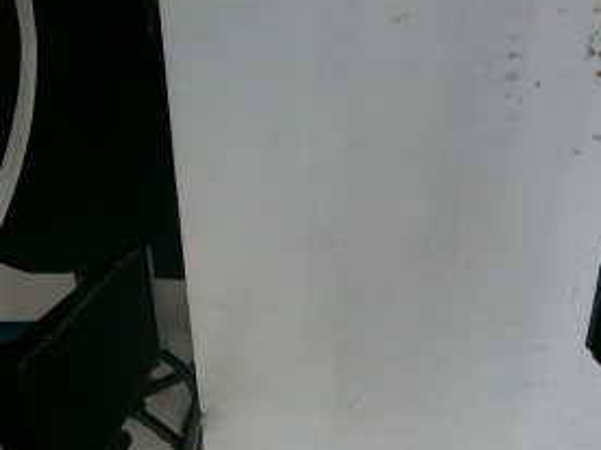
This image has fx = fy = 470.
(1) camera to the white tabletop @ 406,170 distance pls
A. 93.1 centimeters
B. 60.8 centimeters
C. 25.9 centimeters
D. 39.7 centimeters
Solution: C.
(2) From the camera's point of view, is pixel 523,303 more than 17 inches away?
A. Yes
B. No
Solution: B.
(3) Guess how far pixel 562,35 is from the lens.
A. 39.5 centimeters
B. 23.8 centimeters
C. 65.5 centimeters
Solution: B.
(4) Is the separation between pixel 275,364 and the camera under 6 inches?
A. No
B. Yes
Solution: A.
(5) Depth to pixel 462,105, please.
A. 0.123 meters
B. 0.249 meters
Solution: B.
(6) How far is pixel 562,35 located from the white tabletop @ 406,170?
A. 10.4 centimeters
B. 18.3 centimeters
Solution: A.
